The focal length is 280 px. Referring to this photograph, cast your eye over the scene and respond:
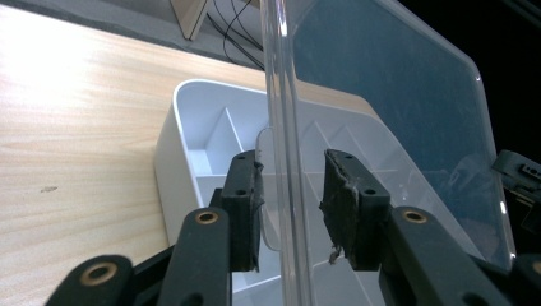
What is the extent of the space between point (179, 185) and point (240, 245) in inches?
4.88

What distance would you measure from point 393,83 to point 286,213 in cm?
16.8

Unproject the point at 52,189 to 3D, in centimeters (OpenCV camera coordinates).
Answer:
(-15.0, 2.5, 18.9)

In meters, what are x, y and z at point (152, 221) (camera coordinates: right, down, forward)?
(-0.091, 0.053, 0.213)

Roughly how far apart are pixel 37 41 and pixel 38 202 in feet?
0.543

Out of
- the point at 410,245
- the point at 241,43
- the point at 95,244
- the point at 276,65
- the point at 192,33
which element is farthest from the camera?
the point at 241,43

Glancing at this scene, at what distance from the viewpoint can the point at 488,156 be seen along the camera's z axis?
11.38 inches

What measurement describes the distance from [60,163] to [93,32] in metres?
0.173

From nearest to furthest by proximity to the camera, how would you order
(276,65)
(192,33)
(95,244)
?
(276,65) → (95,244) → (192,33)

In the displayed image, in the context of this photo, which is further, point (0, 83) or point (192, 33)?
point (192, 33)

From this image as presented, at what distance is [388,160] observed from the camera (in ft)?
0.677

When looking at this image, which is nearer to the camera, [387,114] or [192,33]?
[387,114]

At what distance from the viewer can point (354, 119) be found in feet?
0.614

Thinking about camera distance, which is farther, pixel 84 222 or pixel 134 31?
pixel 134 31

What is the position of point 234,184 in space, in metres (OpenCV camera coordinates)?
(-0.011, 0.009, 0.082)

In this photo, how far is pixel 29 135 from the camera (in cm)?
20.1

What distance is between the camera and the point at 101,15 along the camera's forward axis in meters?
1.216

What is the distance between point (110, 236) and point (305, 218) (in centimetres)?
16.1

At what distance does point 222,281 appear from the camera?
1.95 inches

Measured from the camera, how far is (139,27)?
4.316 ft

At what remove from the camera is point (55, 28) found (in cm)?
27.3

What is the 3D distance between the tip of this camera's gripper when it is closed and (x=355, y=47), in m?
0.119

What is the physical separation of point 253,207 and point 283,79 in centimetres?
4.7

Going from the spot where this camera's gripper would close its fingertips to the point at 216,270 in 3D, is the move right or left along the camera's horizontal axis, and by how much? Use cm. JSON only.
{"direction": "left", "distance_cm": 2.0}

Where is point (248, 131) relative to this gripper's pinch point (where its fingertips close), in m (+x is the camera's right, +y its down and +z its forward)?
(-0.034, -0.030, 0.182)

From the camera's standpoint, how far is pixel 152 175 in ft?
0.777

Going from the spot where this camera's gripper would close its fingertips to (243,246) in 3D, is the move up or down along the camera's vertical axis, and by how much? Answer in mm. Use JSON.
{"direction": "down", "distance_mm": 18}
